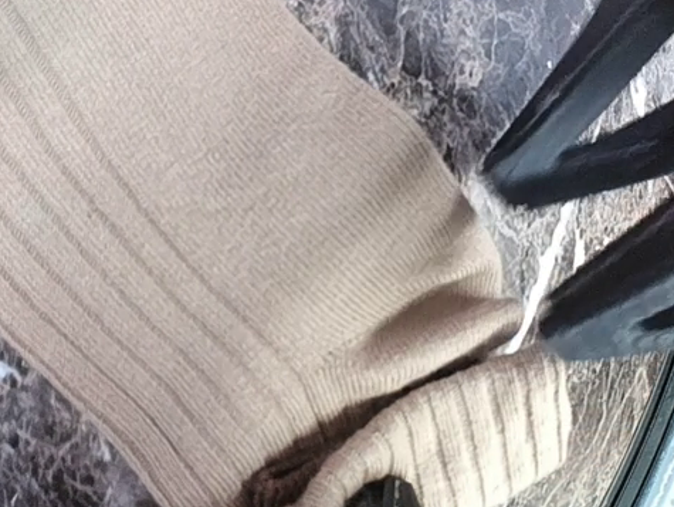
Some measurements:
* **sensor-to-point (551, 377) distance:** 3.7 inches
* **point (634, 435) vs point (362, 425) nearer camera:** Point (362, 425)
* **range to point (393, 24):** 4.0 inches
* **lens-to-point (108, 487) distance:** 3.0 inches
